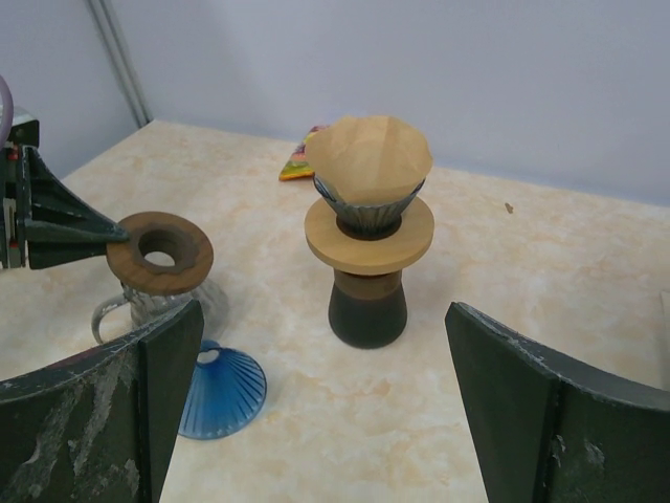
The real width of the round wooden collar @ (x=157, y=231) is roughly 8.0 cm.
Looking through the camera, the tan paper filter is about 32.9 cm away.
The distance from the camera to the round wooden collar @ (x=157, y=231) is 41.1 cm.
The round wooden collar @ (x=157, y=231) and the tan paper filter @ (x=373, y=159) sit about 23.0 cm from each other.
